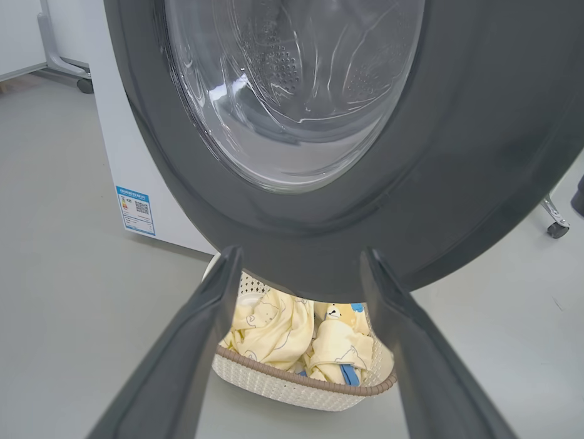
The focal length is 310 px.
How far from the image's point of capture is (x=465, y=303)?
705mm

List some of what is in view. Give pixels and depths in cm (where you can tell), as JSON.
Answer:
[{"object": "door", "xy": [463, 149]}, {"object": "clear glass bowl", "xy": [288, 86]}, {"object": "clothes", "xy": [276, 318], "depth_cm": 51.1}, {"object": "blue label sticker", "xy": [137, 210], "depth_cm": 59.6}]

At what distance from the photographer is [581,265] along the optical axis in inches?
35.28

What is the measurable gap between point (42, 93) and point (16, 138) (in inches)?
12.73

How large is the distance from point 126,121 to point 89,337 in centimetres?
34.8

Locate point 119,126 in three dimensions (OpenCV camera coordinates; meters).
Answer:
(-0.270, -0.144, 0.479)

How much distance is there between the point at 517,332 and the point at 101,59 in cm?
93.5

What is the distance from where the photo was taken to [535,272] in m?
0.836

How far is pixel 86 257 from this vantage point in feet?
1.991

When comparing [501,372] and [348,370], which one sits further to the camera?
[501,372]

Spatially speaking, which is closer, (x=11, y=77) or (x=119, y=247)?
(x=119, y=247)

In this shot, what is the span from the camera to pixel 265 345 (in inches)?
18.68

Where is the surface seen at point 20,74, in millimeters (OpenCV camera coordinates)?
(-941, -503, 1031)

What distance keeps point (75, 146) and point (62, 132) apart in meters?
0.095

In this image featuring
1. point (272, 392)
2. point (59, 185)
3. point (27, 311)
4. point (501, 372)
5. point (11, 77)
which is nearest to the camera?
point (272, 392)

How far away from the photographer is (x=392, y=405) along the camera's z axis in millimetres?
502

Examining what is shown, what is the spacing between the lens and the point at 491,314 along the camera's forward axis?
2.280 ft

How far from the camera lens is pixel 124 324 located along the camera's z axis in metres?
0.523
